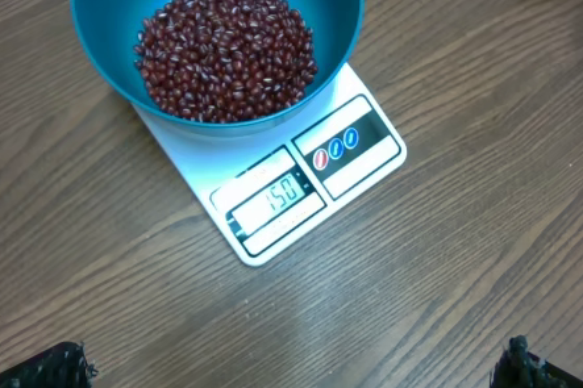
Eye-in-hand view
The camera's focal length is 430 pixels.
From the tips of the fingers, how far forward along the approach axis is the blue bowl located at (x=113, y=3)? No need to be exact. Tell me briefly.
The blue bowl: 23 centimeters.

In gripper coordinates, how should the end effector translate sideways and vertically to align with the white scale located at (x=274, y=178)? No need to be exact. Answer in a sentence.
It's 2 centimeters left and 4 centimeters down in the gripper's frame.

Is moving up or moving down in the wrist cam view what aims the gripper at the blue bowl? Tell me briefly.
Nudge it up.

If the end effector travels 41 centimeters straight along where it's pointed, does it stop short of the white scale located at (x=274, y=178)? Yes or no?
no

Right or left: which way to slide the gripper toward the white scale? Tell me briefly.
I'm going with left.

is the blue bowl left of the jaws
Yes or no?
yes

